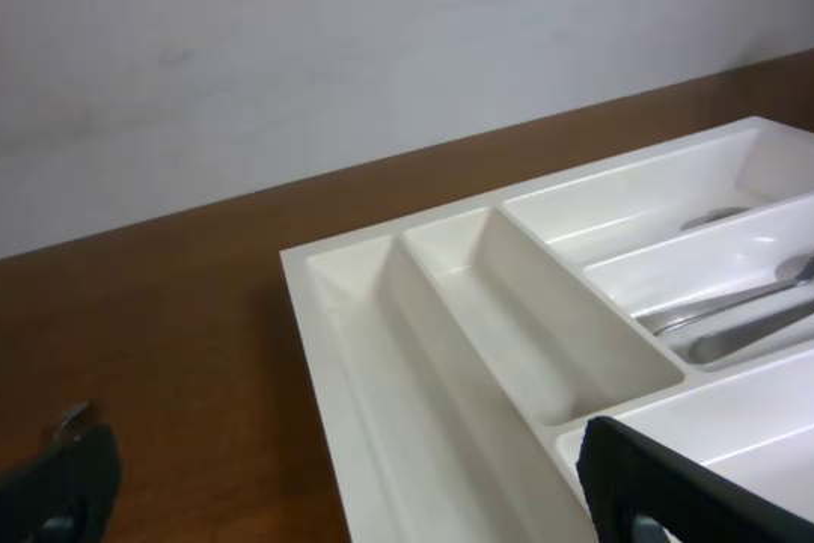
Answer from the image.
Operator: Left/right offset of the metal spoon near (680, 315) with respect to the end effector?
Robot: 0.215m to the right
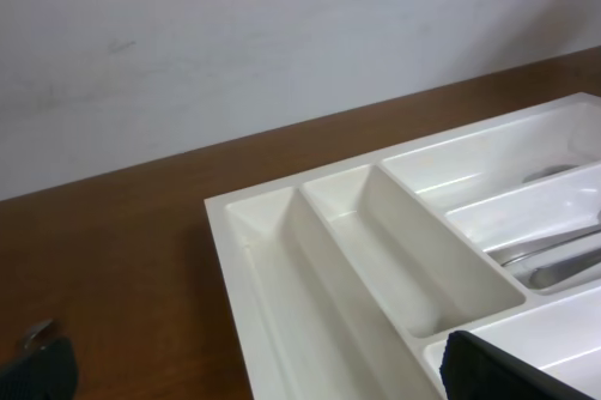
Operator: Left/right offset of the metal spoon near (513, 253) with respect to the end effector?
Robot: 0.206m to the right
